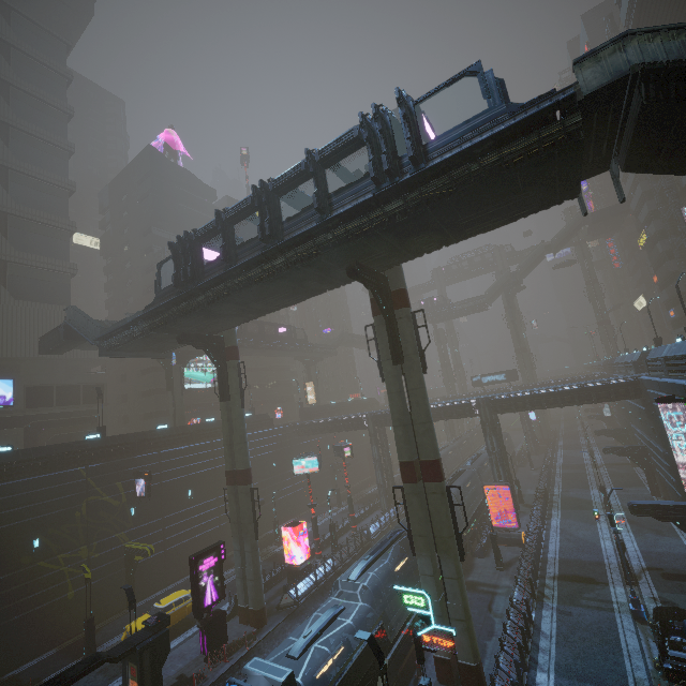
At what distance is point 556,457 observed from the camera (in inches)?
2179

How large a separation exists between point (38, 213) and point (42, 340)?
2127 centimetres

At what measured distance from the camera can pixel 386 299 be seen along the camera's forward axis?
18.2 metres

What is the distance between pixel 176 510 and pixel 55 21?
228 feet

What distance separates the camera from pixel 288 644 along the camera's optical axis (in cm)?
1448

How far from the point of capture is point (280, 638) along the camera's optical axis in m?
22.4

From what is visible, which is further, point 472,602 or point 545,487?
point 545,487

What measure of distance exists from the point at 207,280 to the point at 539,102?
1573cm

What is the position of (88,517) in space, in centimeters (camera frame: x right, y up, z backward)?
(-2056, -1407, -2770)

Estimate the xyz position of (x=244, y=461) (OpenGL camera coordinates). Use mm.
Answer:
(-7010, -8466, -24516)

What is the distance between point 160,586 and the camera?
30.9 metres

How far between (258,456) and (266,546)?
10.1 metres

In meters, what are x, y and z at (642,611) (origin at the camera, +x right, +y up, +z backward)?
(15.86, -14.21, -18.16)

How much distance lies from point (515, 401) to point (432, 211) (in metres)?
27.5

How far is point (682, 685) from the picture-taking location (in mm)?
13898

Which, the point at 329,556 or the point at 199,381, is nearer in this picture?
the point at 329,556

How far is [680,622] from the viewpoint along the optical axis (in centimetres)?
1588

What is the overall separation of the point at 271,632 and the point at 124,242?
5647cm

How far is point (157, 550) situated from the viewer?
3111 cm

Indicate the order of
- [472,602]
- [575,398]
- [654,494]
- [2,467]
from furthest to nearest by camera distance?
[654,494], [575,398], [2,467], [472,602]

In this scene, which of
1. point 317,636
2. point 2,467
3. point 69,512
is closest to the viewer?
point 317,636

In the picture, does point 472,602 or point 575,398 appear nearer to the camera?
point 472,602

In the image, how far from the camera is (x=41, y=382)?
3891 centimetres
